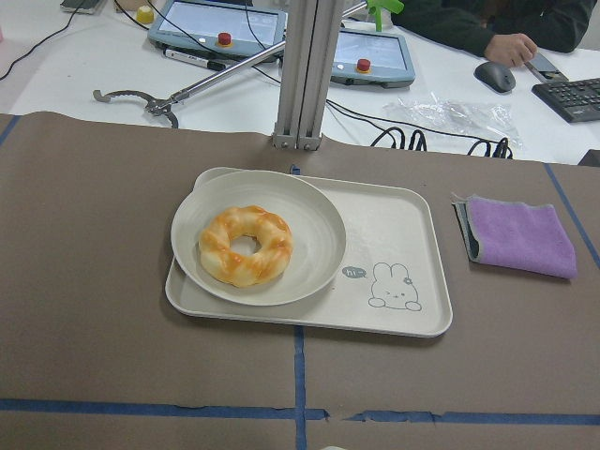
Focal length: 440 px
* **more remote of the surface at (561,158) and the surface at (26,248):** surface at (561,158)
* **farther object (the surface at (114,21) | the surface at (231,152)):** surface at (114,21)
* **the surface at (295,431) camera range (centimetres):** 38.3
* **range to the surface at (250,74) (centimetres):** 95.6
* **3D dist the surface at (26,248) to the surface at (250,74) (centimetres):** 63.0
* **the surface at (580,79) depth value (centimetres):** 114.5
